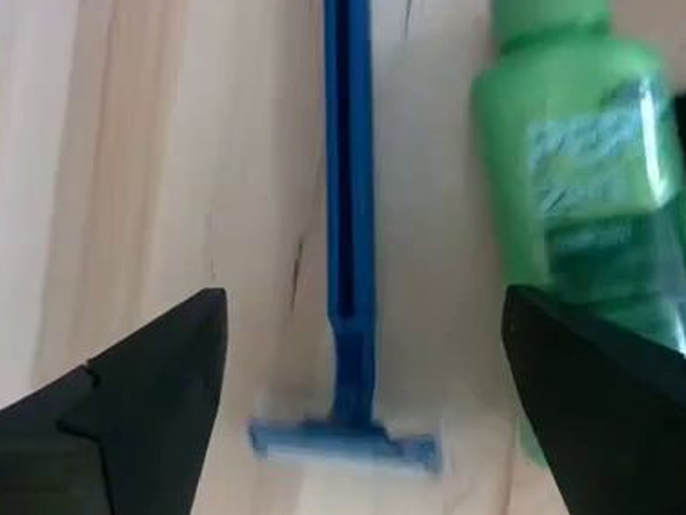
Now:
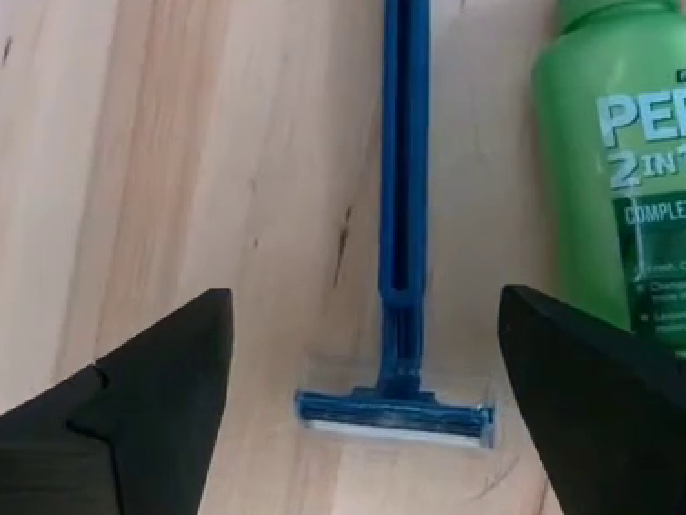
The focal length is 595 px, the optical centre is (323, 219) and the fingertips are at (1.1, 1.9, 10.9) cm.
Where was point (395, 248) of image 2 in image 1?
[342, 278]
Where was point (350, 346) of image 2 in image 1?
[303, 376]
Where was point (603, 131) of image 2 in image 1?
[531, 158]
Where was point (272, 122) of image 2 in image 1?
[224, 153]
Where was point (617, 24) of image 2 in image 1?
[544, 52]
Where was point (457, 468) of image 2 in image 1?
[413, 496]
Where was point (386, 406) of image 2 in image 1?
[340, 436]
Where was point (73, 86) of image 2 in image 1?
[37, 118]
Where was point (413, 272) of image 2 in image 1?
[359, 299]
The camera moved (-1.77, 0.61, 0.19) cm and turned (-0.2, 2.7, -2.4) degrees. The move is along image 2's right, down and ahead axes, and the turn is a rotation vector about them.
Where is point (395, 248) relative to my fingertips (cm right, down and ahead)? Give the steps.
Match in image 1: (342, 278)
Lens distortion: small
With the camera's turn undone = (342, 278) rotated by (0.2, -2.7, 2.4) degrees = (312, 276)
Disparity in x = 312 - 395 = -83 px
Pixels from centre = 312 - 323 = -11 px
Depth = (focal length · move right - pixels from centre · move ahead) / disparity = (595 · (-1.77) - (-11) · 0.19) / (-83) = (-1053.15 - (-2.09)) / (-83) = -1051.06 / (-83) = 12.7 cm
Right of the camera = (x - centre x) · depth / focal length = (395 - 323) · 12.7 / 595 = 1.5 cm
Down from the camera = (y - centre y) · depth / focal length = (248 - 219) · 12.7 / 595 = 0.6 cm
Offset = (right, down, depth) - fingertips = (1.5, 0.6, 12.7) - (1.1, 1.9, 10.9) = (0.4, -1.3, 1.8) cm
Is that point where the fingertips would close? no
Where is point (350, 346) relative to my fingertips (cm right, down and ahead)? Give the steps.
Match in image 1: (303, 376)
Lens distortion: small
With the camera's turn undone = (303, 376) rotated by (0.2, -2.7, 2.4) degrees = (268, 373)
Disparity in x = 268 - 350 = -82 px
Pixels from centre = 268 - 323 = -55 px
Depth = (focal length · move right - pixels from centre · move ahead) / disparity = (595 · (-1.77) - (-55) · 0.19) / (-82) = (-1053.15 - (-10.45)) / (-82) = -1042.7 / (-82) = 12.7 cm
Right of the camera = (x - centre x) · depth / focal length = (350 - 323) · 12.7 / 595 = 0.6 cm
Down from the camera = (y - centre y) · depth / focal length = (346 - 219) · 12.7 / 595 = 2.7 cm
Offset = (right, down, depth) - fingertips = (0.6, 2.7, 12.7) - (1.1, 1.9, 10.9) = (-0.5, 0.8, 1.8) cm
Is that point where the fingertips would close? maybe
